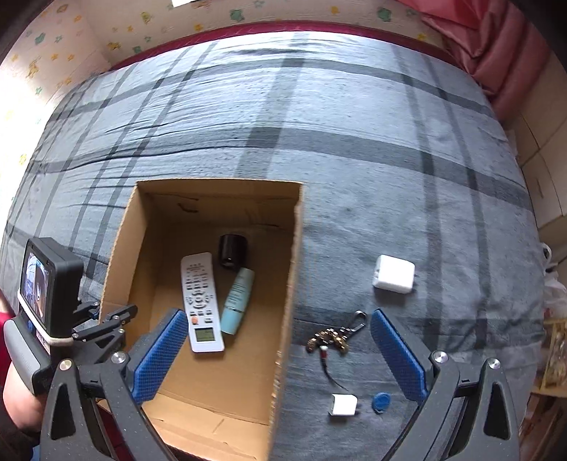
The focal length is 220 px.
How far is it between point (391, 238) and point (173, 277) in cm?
32.8

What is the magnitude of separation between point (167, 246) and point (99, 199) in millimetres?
273

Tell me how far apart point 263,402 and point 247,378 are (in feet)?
0.137

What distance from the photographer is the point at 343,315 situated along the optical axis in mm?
268

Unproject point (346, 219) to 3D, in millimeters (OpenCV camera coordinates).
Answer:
(90, -17, 314)

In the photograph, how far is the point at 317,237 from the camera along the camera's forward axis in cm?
30.8

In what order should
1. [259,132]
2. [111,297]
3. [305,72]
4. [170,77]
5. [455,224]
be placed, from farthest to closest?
[170,77] → [305,72] → [259,132] → [455,224] → [111,297]

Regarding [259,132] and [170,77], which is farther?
[170,77]

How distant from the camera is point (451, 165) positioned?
33.4 centimetres

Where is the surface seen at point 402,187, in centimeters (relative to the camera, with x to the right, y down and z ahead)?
(19.5, -7.4, 32.5)

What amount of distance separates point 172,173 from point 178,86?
0.342 metres

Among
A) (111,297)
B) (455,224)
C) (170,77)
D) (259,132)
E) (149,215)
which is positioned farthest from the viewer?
(170,77)

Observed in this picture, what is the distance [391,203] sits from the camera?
31.7 centimetres

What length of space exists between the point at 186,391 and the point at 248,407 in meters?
0.096

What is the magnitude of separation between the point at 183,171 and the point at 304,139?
0.230 meters

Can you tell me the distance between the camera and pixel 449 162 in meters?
0.336

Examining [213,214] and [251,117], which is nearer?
[213,214]

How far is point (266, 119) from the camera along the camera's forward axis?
39.9 centimetres

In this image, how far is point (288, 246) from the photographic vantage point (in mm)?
307

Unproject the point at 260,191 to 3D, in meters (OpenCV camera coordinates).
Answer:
(-0.024, -0.041, 0.232)

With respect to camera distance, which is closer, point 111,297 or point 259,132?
point 111,297

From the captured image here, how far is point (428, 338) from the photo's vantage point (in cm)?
23.7

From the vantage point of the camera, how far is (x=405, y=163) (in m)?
0.342
